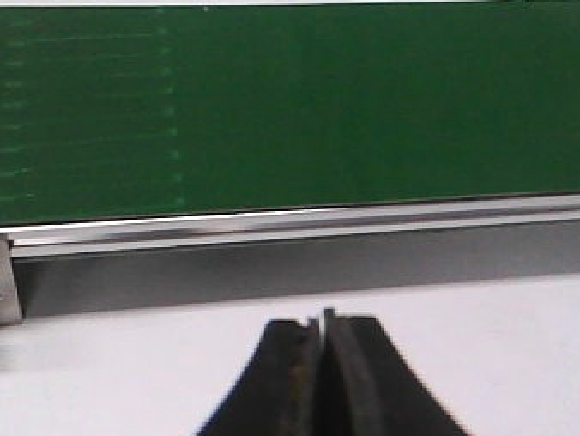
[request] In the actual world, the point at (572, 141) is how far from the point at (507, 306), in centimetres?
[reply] Roughly 9.3 centimetres
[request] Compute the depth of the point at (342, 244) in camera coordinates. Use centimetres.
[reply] Roughly 46.0 centimetres
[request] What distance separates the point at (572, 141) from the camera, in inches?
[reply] Roughly 16.7 inches
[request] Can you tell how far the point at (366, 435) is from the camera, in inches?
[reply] Roughly 3.4 inches
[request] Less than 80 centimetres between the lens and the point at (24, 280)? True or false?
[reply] True
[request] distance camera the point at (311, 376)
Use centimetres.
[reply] Roughly 10.4 centimetres
